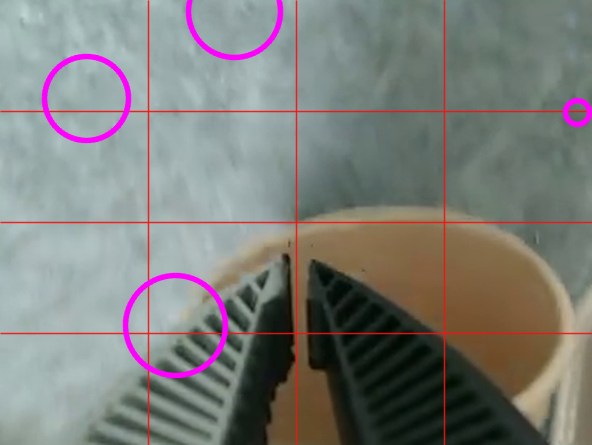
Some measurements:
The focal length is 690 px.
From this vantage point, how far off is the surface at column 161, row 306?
~18.1cm
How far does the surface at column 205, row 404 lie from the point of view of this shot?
~9.7cm
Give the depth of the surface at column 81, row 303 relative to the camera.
~18.1cm
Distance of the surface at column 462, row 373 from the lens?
~10.0cm
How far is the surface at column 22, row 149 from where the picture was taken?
~17.3cm
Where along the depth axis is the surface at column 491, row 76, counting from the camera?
~16.5cm
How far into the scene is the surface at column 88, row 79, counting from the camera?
~16.9cm
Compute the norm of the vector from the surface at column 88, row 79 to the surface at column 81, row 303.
~5.6cm
